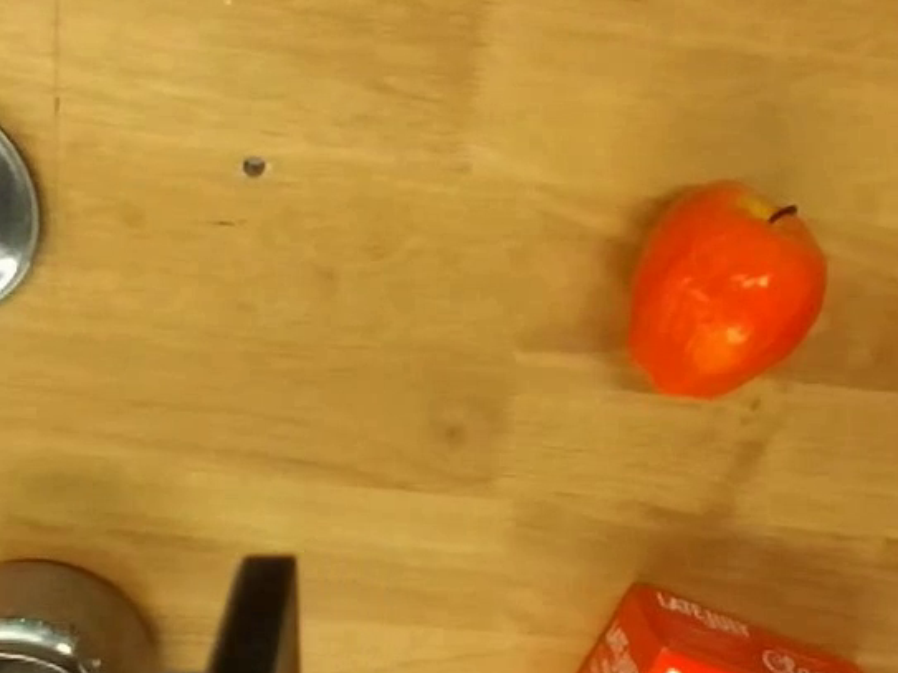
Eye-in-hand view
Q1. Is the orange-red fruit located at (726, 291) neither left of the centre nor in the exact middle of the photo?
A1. Yes.

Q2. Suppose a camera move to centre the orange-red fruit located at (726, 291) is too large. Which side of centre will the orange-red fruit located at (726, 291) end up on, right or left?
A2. Left.

